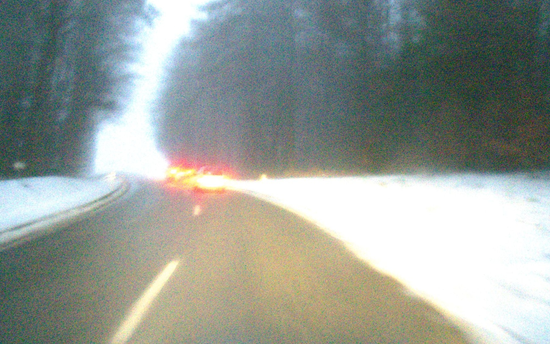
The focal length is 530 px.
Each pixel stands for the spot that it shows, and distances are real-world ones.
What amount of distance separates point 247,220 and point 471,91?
8.86 m

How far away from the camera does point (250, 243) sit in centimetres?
1013

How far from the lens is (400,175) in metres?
19.7

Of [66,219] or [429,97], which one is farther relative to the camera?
[429,97]

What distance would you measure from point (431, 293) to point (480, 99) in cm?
1218

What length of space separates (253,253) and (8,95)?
19.1 metres

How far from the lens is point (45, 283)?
21.6 feet

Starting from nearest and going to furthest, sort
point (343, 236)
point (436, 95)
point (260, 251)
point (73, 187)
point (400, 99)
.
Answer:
point (260, 251) < point (343, 236) < point (436, 95) < point (73, 187) < point (400, 99)

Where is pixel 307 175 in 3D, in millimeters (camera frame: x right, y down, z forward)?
(2057, 192, 33490)

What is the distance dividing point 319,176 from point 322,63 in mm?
7931

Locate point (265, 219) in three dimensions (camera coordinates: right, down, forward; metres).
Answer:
(-0.26, 1.25, 14.78)

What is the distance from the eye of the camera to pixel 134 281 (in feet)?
22.1

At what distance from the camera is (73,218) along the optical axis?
14.0 m

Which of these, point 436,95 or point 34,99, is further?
point 34,99

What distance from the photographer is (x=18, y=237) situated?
10497mm

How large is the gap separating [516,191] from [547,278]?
543 cm

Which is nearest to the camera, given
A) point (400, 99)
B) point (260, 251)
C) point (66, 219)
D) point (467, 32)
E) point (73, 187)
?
point (260, 251)

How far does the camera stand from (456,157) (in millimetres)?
16382

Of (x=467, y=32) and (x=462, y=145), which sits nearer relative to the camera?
(x=467, y=32)

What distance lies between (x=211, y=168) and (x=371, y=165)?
9.28 meters

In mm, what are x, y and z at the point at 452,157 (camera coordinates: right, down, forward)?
(5625, -426, 16584)

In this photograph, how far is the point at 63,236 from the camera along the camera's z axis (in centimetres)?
1074

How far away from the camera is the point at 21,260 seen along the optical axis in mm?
8133
